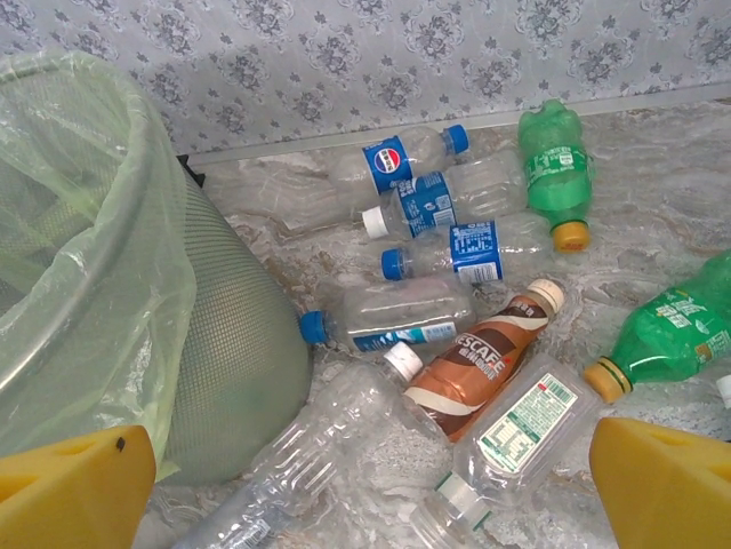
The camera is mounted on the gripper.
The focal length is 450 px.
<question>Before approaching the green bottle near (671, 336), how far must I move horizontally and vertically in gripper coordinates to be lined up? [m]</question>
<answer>0.220 metres right, then 0.105 metres down</answer>
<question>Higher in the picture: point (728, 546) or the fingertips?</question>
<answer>The fingertips</answer>
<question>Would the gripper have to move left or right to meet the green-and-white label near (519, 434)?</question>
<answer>Right</answer>
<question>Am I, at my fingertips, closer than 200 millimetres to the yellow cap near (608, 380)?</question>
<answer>Nope</answer>
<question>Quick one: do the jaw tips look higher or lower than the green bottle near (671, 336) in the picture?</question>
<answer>Lower</answer>
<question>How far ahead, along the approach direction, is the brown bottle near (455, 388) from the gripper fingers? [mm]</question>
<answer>201 millimetres</answer>
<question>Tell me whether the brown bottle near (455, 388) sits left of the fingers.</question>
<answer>Nope</answer>
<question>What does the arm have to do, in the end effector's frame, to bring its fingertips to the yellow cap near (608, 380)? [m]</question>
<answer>0.180 metres right, then 0.141 metres down, then 0.196 metres forward</answer>
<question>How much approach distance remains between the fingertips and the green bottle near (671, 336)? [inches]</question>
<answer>7.9 inches</answer>
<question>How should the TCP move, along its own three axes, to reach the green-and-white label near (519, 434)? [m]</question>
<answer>0.107 metres right, then 0.163 metres down, then 0.166 metres forward</answer>
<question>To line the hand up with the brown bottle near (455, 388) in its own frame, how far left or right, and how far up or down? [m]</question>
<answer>0.067 metres right, then 0.151 metres down</answer>
